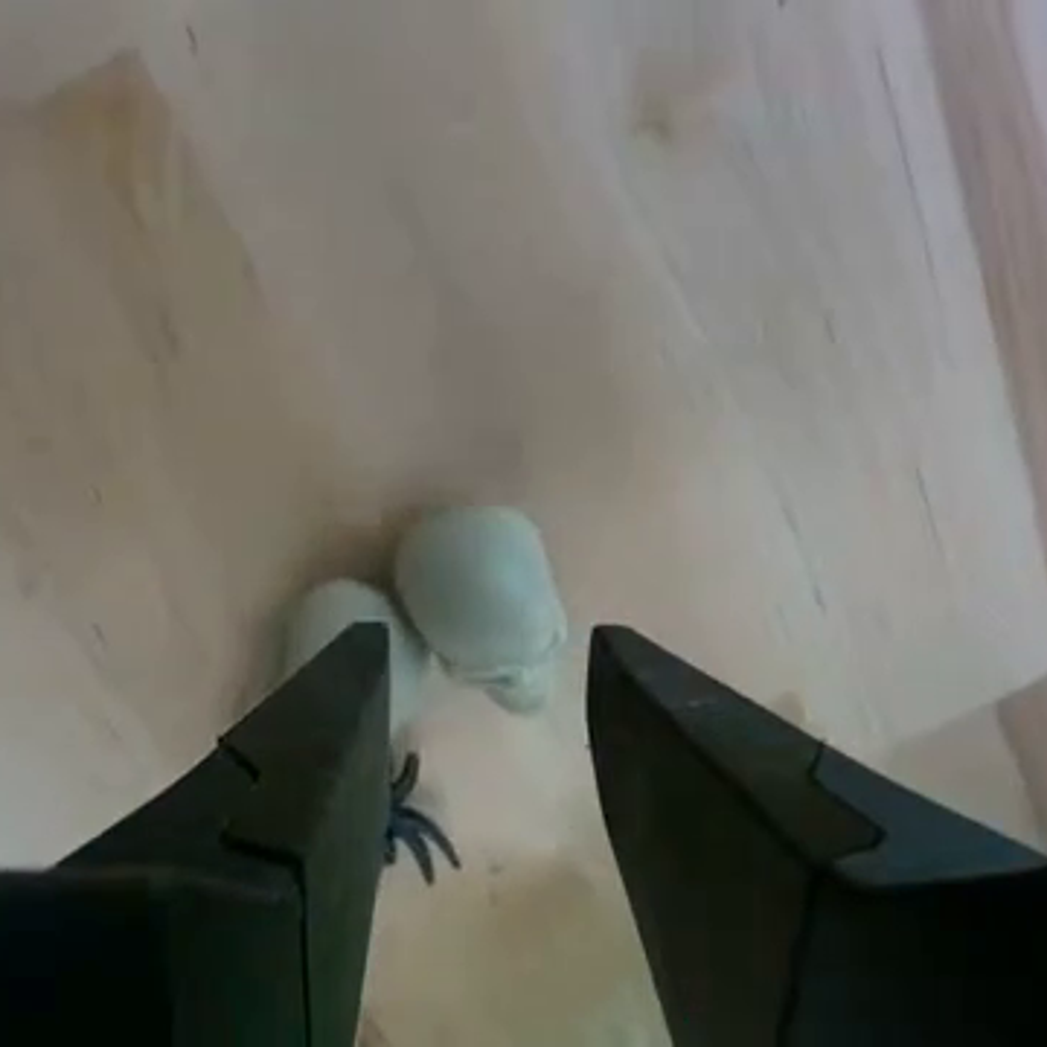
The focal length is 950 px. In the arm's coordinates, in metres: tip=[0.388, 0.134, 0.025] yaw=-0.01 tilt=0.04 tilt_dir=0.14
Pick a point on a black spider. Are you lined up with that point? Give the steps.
Black spider: pixel (414, 844)
Spot straight below the gripper: (499, 628)
Gap right in the picture ≈ -0.011 m
Gap up in the picture ≈ -0.044 m
Picture right, in the arm's axes = (cos(yaw), sin(yaw)) = (cos(-0.01), sin(-0.01)) = (1.000, -0.010)
Picture up, in the arm's axes = (-sin(yaw), cos(yaw)) = (0.010, 1.000)
Move = gap right × picture right + gap up × picture up = -0.011 × (1.000, -0.010) + (-0.044) × (0.010, 1.000) = (-0.011, -0.044) m
New position = tip + move = (0.388, 0.134) + (-0.011, -0.044) = (0.377, 0.090) m
Distance to move = √((-0.011)² + (-0.044)²) = 0.045 m
Lined up (within 0.02 m)? 0.045 ≥ 0.02, so no
